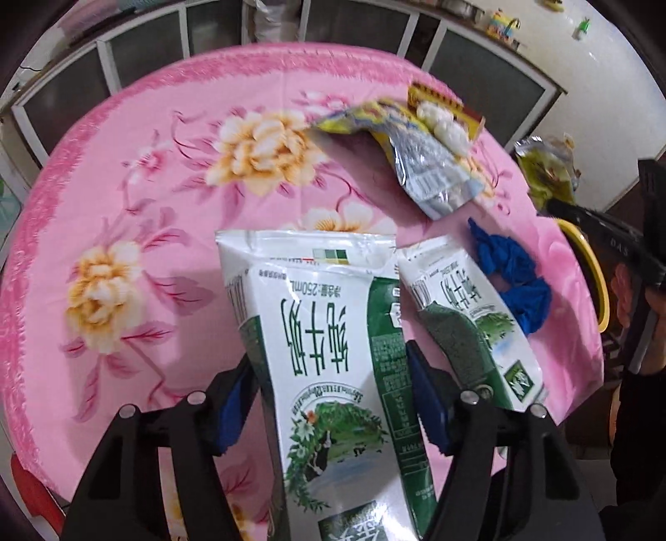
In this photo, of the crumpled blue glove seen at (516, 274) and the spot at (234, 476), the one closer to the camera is the spot at (234, 476).
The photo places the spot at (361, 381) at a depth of 97 millimetres.
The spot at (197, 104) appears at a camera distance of 253 millimetres.
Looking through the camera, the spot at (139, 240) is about 168 millimetres away.
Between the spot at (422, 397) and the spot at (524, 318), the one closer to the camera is the spot at (422, 397).
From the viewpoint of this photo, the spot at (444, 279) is 172 millimetres away.
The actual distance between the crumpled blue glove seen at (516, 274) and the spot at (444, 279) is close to 95 millimetres.
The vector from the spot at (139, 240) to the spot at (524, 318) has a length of 341 millimetres.
